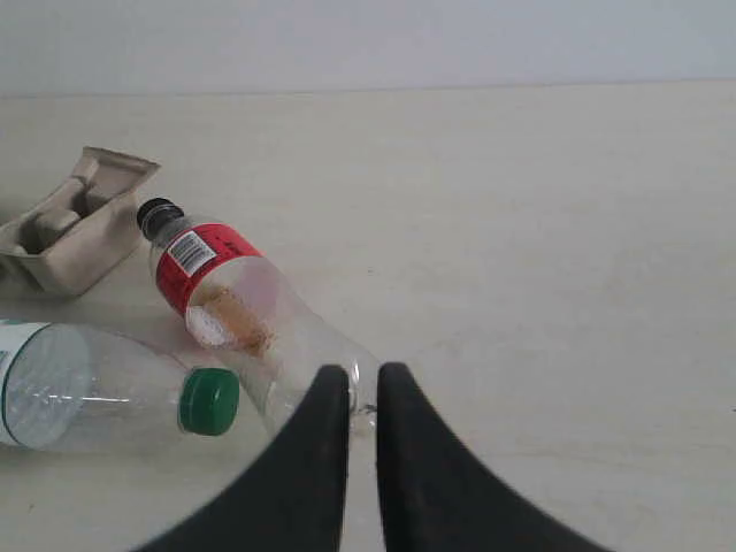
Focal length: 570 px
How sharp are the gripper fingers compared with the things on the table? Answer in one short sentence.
The gripper fingers are blurry, while the things on the table look sharper.
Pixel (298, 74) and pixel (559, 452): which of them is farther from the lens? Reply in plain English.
Pixel (298, 74) is further away.
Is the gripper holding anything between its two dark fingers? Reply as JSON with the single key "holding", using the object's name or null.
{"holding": null}
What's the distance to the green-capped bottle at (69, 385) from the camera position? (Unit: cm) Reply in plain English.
28.3cm, roughly.
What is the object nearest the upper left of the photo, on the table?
a grey cardboard egg carton
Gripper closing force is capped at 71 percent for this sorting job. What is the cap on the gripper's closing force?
71 percent
